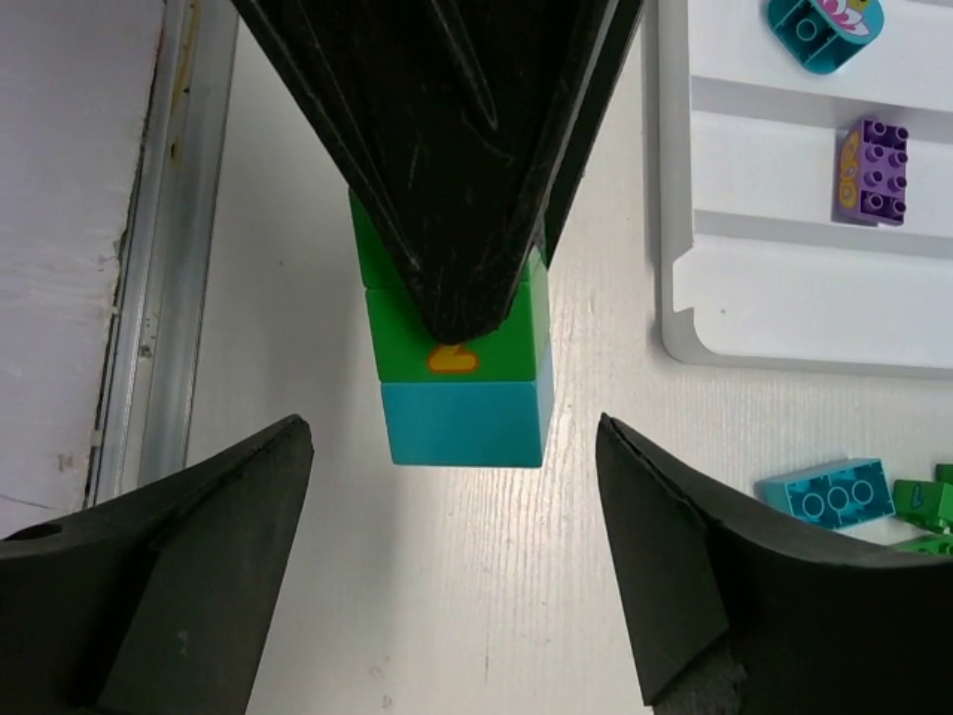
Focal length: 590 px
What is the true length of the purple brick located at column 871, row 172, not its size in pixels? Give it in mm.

64

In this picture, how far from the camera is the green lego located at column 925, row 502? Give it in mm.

327

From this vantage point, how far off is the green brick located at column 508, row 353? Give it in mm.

109

